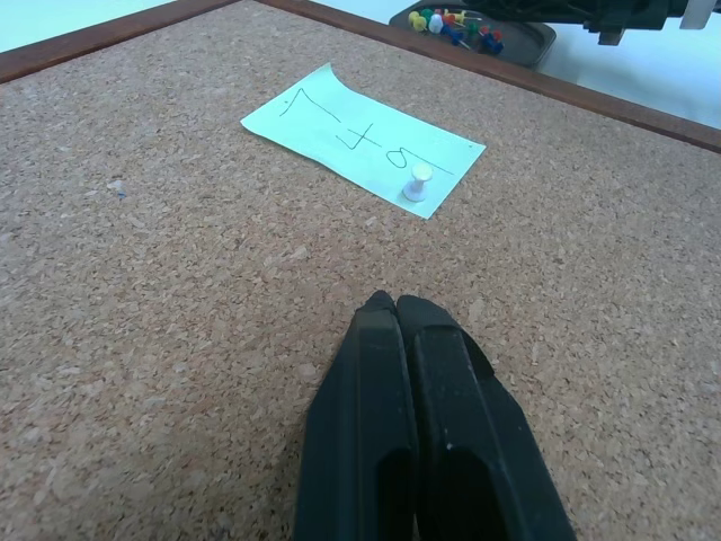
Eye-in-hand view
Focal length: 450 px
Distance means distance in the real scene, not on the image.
How far are the spot at (35, 71) and the spot at (649, 479) from each other? Reply in plain English.
The spot at (35, 71) and the spot at (649, 479) sit about 23.6 cm from each other.
Under 17 cm from the camera, the spot at (204, 284)? Answer yes or no.
yes
From where this photo was taken, how far away is the spot at (649, 479)? Reply in plain English.
From the lens, the spot at (649, 479) is about 9.0 cm away.
Which one is closer to the lens, the spot at (35, 71) or the spot at (516, 291), in this image? Reply in plain English.
Between the spot at (35, 71) and the spot at (516, 291), the one more in the foreground is the spot at (516, 291).
For this image, is the spot at (237, 336) less than 8 cm away from the camera? Answer yes or no.
no
Distance from camera to the spot at (135, 204): does it exceed 9 cm? Answer yes or no.
yes
